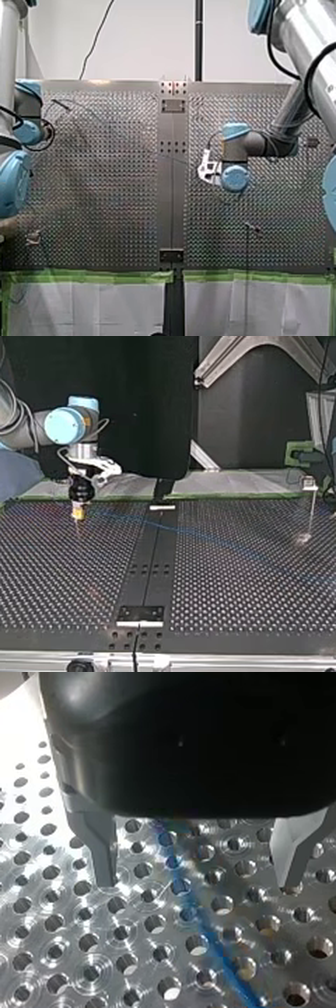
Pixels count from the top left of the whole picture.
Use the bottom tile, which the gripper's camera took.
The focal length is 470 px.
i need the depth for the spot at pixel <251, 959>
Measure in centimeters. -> About 17.3 centimeters
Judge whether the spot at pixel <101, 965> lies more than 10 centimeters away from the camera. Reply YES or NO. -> YES
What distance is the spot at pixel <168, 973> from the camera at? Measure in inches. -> About 6.9 inches
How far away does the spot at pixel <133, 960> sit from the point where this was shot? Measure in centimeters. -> About 18.2 centimeters
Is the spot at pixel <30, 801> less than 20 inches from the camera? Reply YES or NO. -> YES
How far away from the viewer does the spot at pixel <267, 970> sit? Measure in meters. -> About 0.169 meters
